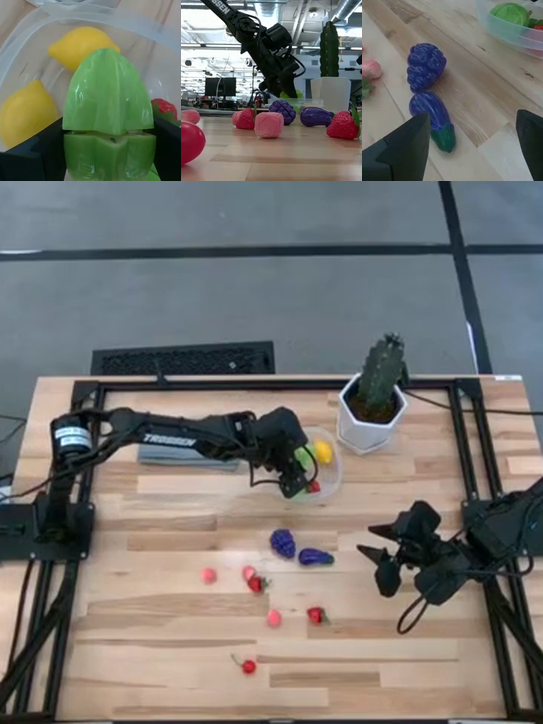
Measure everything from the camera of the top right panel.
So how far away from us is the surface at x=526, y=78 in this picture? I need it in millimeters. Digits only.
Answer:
253
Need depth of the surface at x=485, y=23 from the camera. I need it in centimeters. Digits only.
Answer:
26.6
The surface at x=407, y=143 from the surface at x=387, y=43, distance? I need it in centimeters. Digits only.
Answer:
32.7
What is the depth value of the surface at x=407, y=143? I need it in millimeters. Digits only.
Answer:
71
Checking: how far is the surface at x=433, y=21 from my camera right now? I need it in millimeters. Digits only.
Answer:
370
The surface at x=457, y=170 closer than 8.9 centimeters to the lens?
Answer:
No
